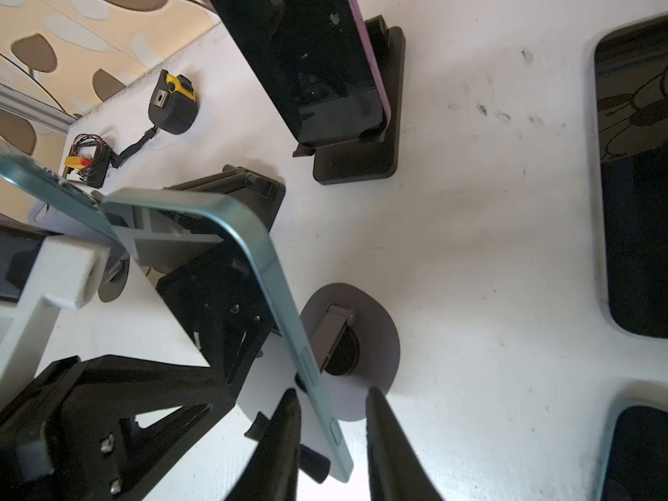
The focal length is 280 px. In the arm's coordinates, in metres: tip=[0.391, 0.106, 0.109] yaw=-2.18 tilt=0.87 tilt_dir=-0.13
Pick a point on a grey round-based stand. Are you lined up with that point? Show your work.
Grey round-based stand: at (366, 355)
Where the gripper would land, going straight down: (405, 366)
Offset right in the picture ≈ -0.026 m
Offset up in the picture ≈ 0.006 m
Picture right, in the arm's axes = (cos(yaw), sin(yaw)) = (cos(-2.18), sin(-2.18)) = (-0.572, -0.820)
Picture up, in the arm's axes = (-sin(yaw), cos(yaw)) = (0.820, -0.572)
Move = offset right · picture right + offset up · picture up = -0.026 · (-0.572, -0.820) + 0.006 · (0.820, -0.572) = (0.020, 0.018) m
Goal = tip + move = (0.391, 0.106) + (0.020, 0.018) = (0.411, 0.124) m
Distance to move = √(0.020² + 0.018²) = 0.027 m
Lined up (within 0.02 m)? 0.027 ≥ 0.02, so no
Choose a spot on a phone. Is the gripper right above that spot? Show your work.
Phone: at (302, 41)
Where the gripper would land, going straight down: (405, 366)
Offset right in the picture ≈ -0.017 m
Offset up in the picture ≈ 0.157 m
Picture right, in the arm's axes = (cos(yaw), sin(yaw)) = (cos(-2.18), sin(-2.18)) = (-0.572, -0.820)
Picture up, in the arm's axes = (-sin(yaw), cos(yaw)) = (0.820, -0.572)
Move = offset right · picture right + offset up · picture up = -0.017 · (-0.572, -0.820) + 0.157 · (0.820, -0.572) = (0.138, -0.076) m
Goal = tip + move = (0.391, 0.106) + (0.138, -0.076) = (0.529, 0.030) m
Distance to move = √(0.138² + (-0.076)²) = 0.158 m
Lined up (within 0.02 m)? 0.158 ≥ 0.02, so no
